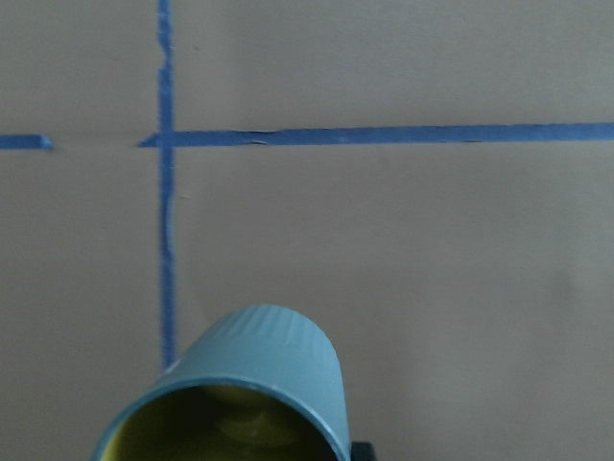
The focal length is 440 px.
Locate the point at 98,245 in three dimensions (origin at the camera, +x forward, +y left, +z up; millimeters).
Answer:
(294, 139, -11)

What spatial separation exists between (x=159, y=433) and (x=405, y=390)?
16.4cm

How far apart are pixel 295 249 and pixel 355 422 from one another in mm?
114

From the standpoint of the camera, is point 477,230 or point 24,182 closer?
point 477,230

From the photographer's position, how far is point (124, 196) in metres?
0.291

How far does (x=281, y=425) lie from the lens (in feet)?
0.592

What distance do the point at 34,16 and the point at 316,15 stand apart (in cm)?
19.1

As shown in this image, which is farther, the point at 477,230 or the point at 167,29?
the point at 167,29

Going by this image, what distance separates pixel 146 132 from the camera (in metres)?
0.289

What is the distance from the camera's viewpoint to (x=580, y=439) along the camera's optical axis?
0.260 m

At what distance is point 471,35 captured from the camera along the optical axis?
0.265m

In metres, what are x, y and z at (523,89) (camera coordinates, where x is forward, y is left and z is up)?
(0.262, -0.127, 0.082)

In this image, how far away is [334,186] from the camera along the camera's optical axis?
27.5cm

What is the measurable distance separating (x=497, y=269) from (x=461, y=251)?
2.3 centimetres

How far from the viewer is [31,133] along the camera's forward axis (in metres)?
0.298

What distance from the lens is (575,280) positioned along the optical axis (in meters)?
0.259

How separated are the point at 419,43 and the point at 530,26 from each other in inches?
2.53

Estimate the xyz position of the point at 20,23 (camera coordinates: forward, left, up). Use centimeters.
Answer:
(29.8, 19.4, 13.9)

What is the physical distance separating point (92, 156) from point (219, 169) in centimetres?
8.7

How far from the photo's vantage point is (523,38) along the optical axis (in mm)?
262
